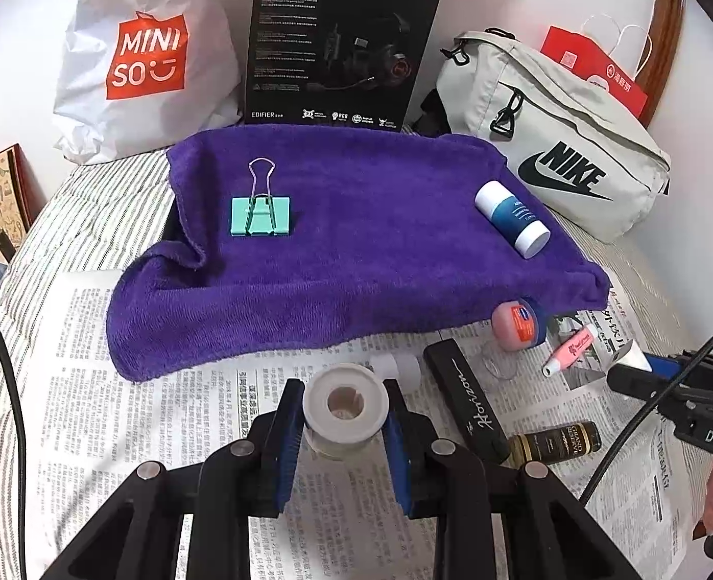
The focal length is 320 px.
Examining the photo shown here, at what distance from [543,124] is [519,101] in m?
0.040

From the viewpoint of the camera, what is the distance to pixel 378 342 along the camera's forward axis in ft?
0.596

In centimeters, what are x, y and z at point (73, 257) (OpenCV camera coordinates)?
(-22.5, -3.1, 17.4)

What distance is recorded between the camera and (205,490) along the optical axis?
52mm

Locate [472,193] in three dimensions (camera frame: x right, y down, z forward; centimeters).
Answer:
(12.7, -10.6, 31.6)

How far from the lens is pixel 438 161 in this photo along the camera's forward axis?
1.068 ft

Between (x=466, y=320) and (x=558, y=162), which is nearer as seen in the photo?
(x=466, y=320)

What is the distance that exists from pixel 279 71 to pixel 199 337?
12.79 inches

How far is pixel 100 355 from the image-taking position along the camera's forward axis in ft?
0.441

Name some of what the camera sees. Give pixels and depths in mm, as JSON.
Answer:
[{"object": "mint binder clip", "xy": [260, 215], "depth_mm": 209}, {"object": "white tape roll", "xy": [345, 403], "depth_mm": 104}, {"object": "blue-and-white bottle", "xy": [512, 218], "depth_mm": 254}]

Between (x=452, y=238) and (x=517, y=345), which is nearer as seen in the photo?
(x=517, y=345)

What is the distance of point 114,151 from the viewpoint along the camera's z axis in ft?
0.826

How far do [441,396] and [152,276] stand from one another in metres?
0.168

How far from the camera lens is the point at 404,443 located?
0.076 meters

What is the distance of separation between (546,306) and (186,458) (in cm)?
25.9

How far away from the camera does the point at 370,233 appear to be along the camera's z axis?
0.235 metres

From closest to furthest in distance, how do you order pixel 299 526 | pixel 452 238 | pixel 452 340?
pixel 299 526 → pixel 452 340 → pixel 452 238

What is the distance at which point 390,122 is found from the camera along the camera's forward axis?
38.1 centimetres
